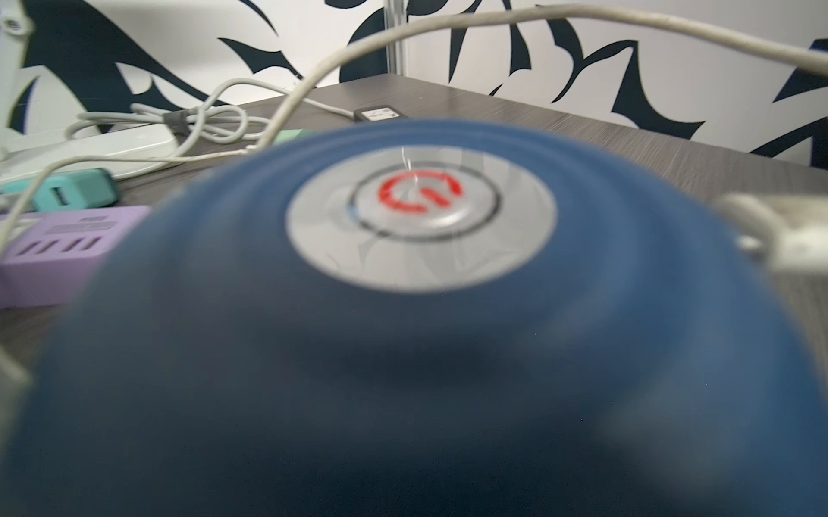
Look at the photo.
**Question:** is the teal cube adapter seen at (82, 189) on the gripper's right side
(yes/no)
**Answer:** No

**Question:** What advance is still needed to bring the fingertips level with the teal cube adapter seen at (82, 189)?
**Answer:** Depth-wise, along the approach, the teal cube adapter seen at (82, 189) lies in front of the fingers by 6.1 inches.

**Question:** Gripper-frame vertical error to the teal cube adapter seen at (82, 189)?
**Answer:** Relative to where the jaws point in the wrist view, the teal cube adapter seen at (82, 189) is 1.0 inches up.

